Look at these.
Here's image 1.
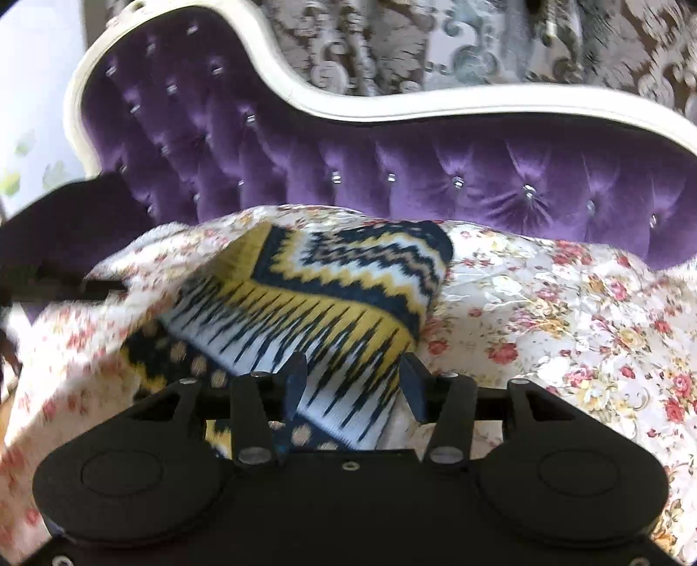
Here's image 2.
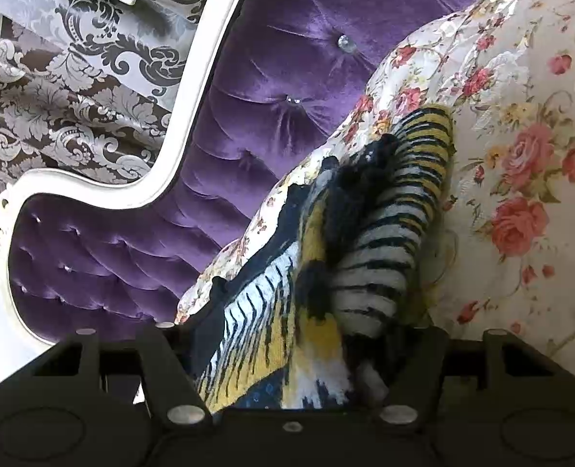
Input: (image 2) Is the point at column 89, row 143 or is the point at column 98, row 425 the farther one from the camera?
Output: point at column 89, row 143
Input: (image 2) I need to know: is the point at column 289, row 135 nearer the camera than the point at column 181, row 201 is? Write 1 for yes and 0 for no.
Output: 1
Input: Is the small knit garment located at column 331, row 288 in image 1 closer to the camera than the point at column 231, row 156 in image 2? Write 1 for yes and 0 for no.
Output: 1
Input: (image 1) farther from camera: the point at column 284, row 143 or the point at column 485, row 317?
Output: point at column 284, row 143
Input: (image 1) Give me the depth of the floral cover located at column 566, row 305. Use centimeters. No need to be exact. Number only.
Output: 25
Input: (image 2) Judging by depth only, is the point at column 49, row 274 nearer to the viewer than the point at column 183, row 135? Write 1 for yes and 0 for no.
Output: 0
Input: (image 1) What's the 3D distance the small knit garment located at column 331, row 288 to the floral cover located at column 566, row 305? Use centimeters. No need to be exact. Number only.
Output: 21
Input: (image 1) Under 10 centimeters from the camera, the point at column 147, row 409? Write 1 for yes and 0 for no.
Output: 1
